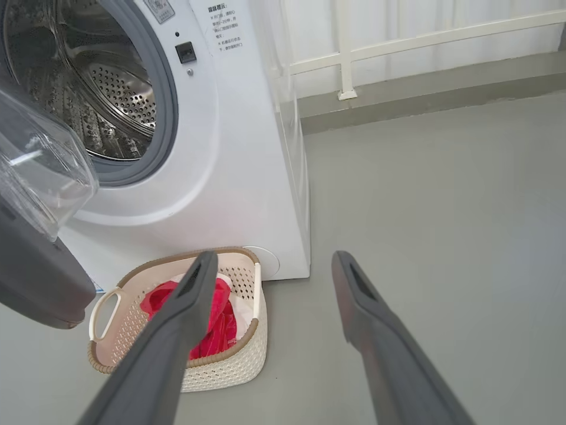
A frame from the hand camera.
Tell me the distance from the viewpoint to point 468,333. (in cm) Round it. approximately 47 centimeters
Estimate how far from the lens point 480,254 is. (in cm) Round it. approximately 59 centimeters
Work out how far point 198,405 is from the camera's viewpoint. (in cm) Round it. approximately 46 centimeters
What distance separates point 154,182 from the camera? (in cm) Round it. approximately 50 centimeters
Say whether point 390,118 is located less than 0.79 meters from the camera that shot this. no
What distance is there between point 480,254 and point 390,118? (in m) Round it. approximately 0.75 meters
